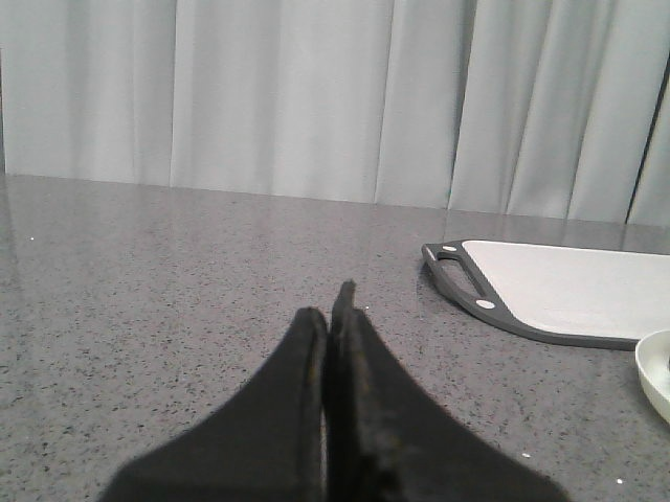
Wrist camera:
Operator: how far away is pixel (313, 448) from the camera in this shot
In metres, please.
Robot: The camera is 0.070 metres from pixel (313, 448).
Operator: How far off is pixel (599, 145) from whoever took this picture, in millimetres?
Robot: Roughly 775 millimetres.
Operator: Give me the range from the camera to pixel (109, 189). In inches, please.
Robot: 29.4 inches.
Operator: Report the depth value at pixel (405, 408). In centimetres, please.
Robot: The depth is 7.7 centimetres.
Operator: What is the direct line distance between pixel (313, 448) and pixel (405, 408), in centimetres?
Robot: Roughly 1.6 centimetres in a straight line.
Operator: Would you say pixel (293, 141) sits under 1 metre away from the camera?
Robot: Yes.
